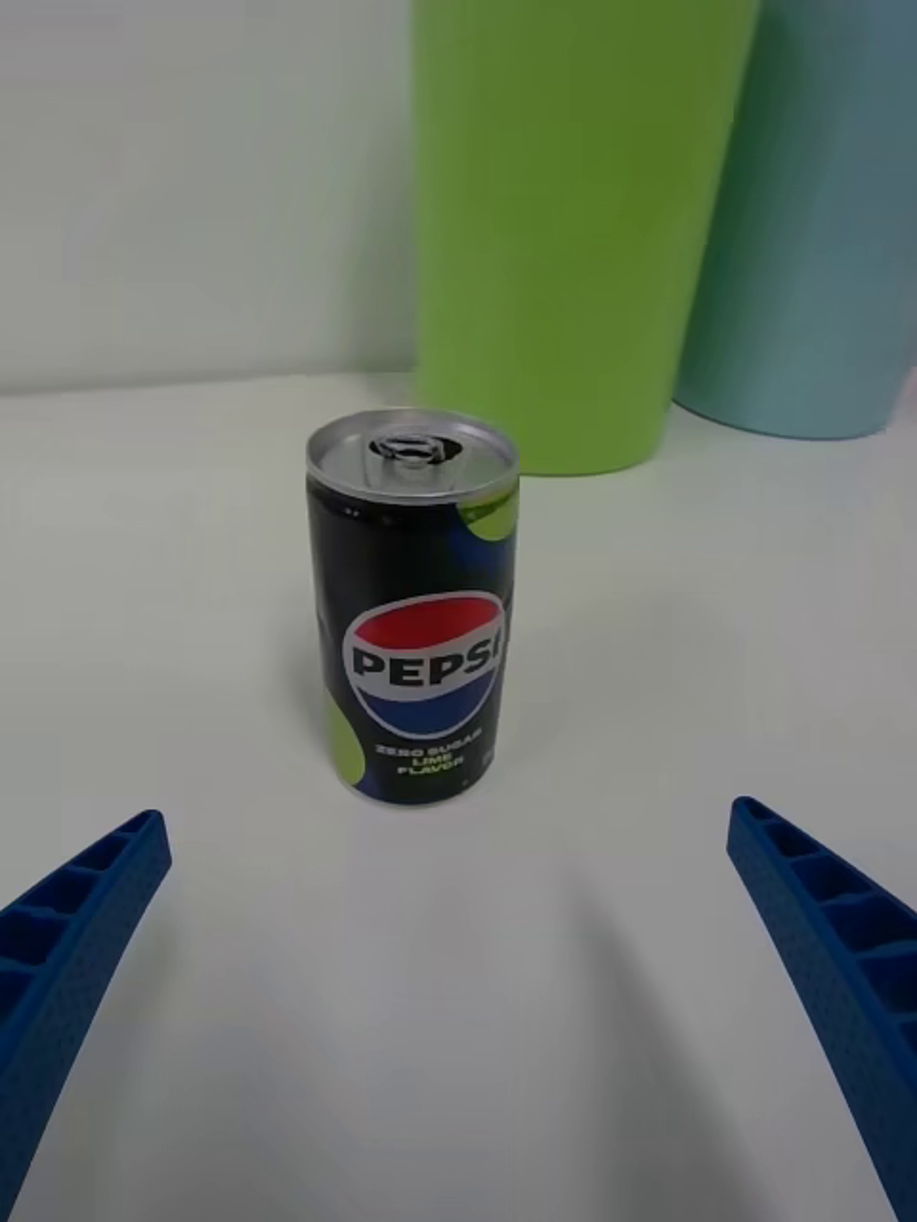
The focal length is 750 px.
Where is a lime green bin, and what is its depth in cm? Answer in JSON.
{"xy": [574, 209], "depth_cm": 32.3}
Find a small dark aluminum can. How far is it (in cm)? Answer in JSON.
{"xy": [411, 606], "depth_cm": 17.9}
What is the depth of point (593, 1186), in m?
0.145
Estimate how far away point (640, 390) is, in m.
0.386
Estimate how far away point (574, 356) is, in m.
0.362
